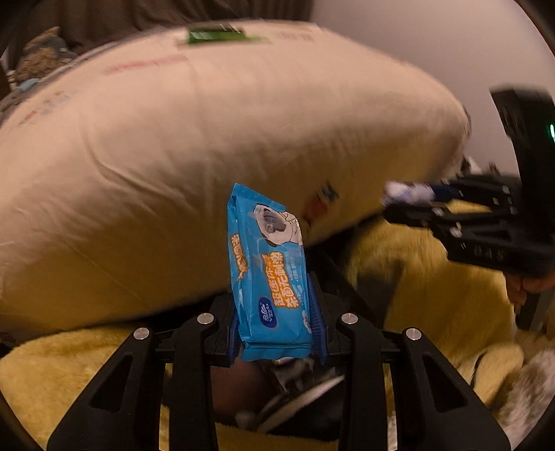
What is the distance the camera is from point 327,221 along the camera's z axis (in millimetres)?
296

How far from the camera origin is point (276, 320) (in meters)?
0.086

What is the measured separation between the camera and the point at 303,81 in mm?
165

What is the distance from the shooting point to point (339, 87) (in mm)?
178

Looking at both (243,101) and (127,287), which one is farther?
(127,287)

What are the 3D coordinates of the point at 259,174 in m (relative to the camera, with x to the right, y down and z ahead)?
(-0.014, -0.041, 0.169)

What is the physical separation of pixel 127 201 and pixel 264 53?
22.3cm

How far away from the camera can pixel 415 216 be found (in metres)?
0.131

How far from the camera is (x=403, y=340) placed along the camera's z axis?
0.199 feet

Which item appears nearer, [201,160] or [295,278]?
[295,278]

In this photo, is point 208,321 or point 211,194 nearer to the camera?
point 208,321

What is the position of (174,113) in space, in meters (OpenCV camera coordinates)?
(-0.073, -0.080, 0.126)

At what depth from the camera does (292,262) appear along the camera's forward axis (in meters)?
0.110

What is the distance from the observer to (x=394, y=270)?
322 millimetres

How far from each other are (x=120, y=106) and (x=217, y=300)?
0.159 metres

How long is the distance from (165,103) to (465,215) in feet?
0.713

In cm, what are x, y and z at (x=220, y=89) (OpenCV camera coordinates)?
(-4.4, -10.5, 13.9)

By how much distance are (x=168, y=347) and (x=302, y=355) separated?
0.060 m

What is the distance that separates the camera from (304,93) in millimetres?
162

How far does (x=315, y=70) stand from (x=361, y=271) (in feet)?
1.173

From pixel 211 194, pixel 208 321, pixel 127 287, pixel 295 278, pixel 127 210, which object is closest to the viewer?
pixel 208 321

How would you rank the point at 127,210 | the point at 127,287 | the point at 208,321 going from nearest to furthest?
the point at 208,321
the point at 127,210
the point at 127,287

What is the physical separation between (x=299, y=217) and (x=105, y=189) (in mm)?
195
